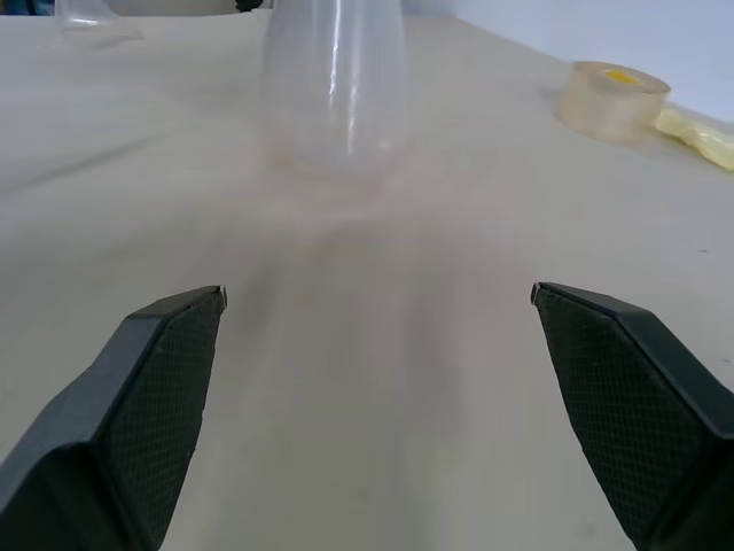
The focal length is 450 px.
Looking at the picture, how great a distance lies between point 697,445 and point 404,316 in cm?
15.3

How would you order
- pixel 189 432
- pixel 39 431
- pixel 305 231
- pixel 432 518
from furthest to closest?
pixel 305 231 > pixel 432 518 > pixel 189 432 > pixel 39 431

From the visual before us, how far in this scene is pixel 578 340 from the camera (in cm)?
8.4

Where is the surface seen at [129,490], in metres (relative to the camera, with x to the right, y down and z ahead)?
(-0.031, 0.029, 0.060)

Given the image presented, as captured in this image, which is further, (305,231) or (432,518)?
(305,231)

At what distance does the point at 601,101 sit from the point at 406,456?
415 mm

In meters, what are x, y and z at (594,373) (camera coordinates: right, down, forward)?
(0.041, 0.017, 0.078)

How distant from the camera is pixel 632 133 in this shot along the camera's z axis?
43.2 centimetres

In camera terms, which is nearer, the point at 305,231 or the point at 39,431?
the point at 39,431

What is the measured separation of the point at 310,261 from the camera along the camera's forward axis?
235mm

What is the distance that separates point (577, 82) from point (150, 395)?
1.641ft

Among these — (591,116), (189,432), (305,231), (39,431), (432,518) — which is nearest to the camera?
(39,431)

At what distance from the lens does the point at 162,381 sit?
0.225 ft

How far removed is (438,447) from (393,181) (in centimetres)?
19.4

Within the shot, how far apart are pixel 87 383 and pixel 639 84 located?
20.50 inches

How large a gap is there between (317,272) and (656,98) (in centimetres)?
38.2

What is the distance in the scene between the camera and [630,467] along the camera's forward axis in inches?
2.72

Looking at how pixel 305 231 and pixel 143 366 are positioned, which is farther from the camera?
pixel 305 231

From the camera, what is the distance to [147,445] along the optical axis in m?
0.064

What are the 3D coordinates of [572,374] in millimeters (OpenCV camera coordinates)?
(41, 19, 86)

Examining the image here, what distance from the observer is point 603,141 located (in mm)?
427

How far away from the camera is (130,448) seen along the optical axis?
0.060 metres

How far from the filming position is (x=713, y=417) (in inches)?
2.25
